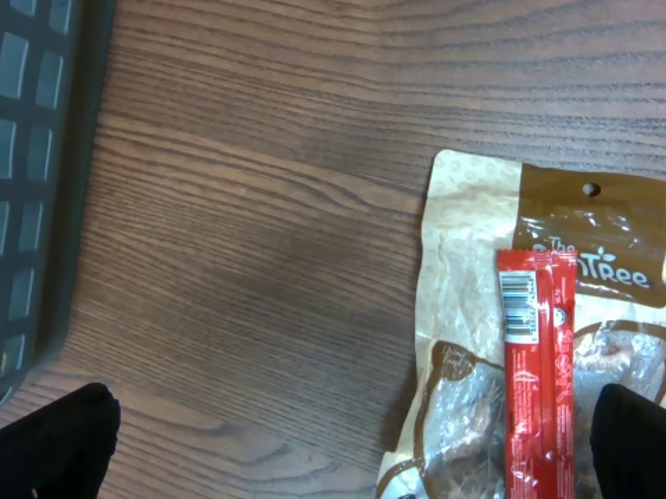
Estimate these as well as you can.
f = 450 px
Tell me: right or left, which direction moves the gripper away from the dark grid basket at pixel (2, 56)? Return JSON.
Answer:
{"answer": "right"}
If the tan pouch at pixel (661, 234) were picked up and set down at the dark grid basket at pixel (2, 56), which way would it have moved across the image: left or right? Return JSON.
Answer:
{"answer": "left"}
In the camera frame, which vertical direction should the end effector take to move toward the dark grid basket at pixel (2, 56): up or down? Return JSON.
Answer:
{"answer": "up"}
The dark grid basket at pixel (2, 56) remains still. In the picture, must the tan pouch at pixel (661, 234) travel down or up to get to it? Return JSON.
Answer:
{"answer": "up"}
